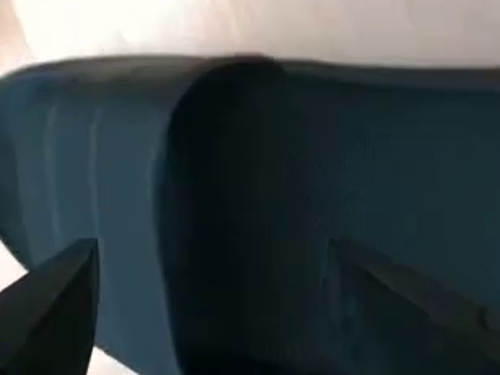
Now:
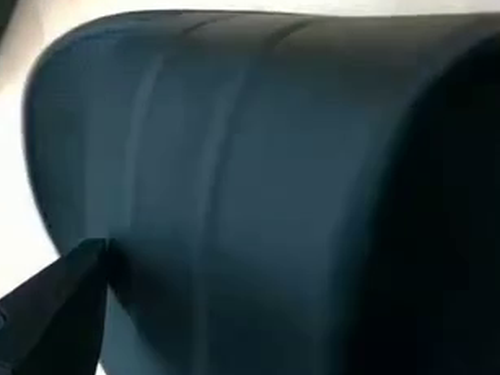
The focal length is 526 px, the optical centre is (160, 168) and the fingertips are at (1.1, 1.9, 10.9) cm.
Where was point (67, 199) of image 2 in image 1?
[16, 219]
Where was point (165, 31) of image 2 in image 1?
[59, 81]
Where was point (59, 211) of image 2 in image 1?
[12, 228]
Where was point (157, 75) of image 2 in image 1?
[57, 116]
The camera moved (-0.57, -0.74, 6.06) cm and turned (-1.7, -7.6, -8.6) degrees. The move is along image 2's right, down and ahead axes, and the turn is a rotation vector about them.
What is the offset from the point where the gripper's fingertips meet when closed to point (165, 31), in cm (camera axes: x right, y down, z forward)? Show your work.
Same point in image 1: (59, 81)
Lens distortion: small
With the camera's turn undone = (59, 81) rotated by (1.7, 7.6, 8.6) degrees = (144, 57)
Disparity in y = 57 - 31 = 26 px
Pixels from centre = 57 - 168 = -111 px
Depth = (focal length · move down - pixels from centre · move ahead) / disparity = (526 · (-0.74) - (-111) · 6.06) / 26 = (-389.24 - (-672.66)) / 26 = 283.42 / 26 = 10.9 cm
Right of the camera = (x - centre x) · depth / focal length = (165 - 160) · 10.9 / 526 = 0.1 cm
Down from the camera = (y - centre y) · depth / focal length = (31 - 168) · 10.9 / 526 = -2.8 cm
Offset = (right, down, depth) - fingertips = (0.1, -2.8, 10.9) - (1.1, 1.9, 10.9) = (-1.0, -4.7, 0.0) cm
If I closed now, would that point be between the fingertips? no
